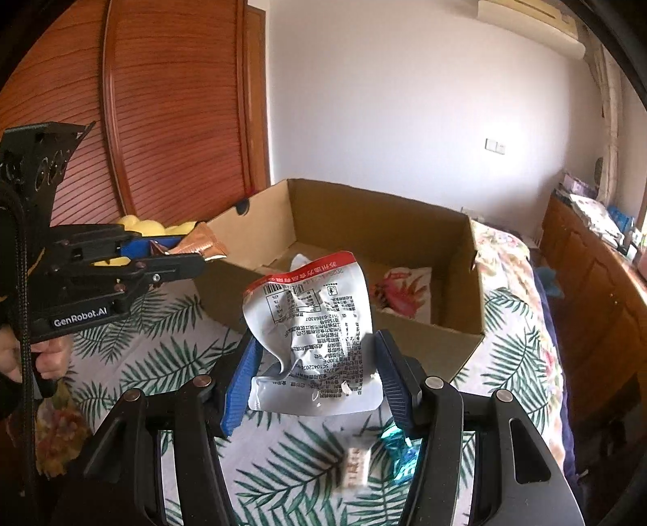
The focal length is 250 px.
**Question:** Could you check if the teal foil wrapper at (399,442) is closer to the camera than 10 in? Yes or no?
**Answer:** Yes.

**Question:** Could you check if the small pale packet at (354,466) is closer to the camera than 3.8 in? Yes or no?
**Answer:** No.

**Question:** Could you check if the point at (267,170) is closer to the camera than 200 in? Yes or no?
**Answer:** Yes.

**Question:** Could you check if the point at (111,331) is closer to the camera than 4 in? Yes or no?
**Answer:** No.

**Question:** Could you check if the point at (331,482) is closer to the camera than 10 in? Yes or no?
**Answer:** Yes.

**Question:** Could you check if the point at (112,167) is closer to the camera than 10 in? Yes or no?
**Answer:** No.

